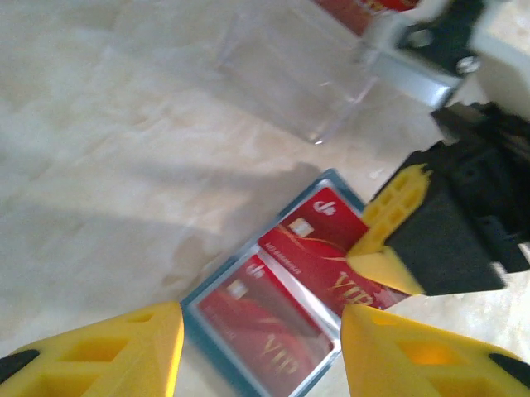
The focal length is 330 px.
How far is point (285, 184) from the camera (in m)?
0.248
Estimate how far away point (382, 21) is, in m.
0.121
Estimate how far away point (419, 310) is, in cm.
25.1
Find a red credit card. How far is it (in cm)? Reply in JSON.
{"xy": [267, 328], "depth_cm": 21.8}
